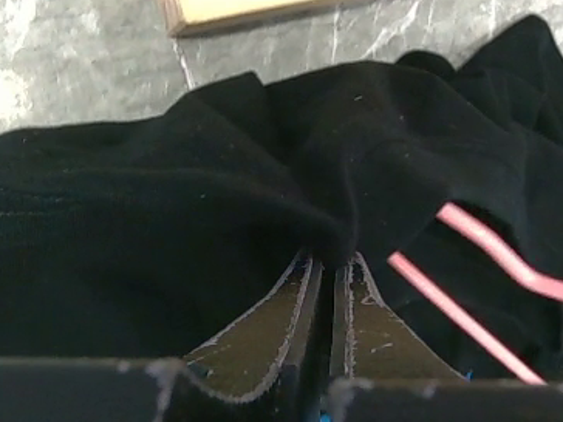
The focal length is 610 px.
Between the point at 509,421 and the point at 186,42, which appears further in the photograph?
the point at 186,42

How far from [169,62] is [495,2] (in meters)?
0.209

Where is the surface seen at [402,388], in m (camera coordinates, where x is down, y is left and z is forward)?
(0.010, -0.007, 0.033)

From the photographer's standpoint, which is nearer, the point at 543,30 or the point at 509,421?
the point at 509,421

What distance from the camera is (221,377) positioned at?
75mm

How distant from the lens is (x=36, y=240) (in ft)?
0.621

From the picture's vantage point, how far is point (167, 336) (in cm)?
19.4

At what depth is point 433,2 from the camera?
356 mm

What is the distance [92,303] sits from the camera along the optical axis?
0.194 meters

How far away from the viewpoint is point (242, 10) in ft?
0.890

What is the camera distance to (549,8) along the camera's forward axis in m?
0.383

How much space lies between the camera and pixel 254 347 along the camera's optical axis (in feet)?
0.284

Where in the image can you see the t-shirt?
(177, 172)

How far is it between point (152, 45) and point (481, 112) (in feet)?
0.561

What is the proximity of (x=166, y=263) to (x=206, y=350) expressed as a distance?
0.102 m

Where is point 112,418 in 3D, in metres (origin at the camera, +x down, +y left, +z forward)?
(0.011, 0.009, 0.034)

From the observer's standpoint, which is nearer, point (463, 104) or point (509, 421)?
point (509, 421)

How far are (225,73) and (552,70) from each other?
21.4 cm
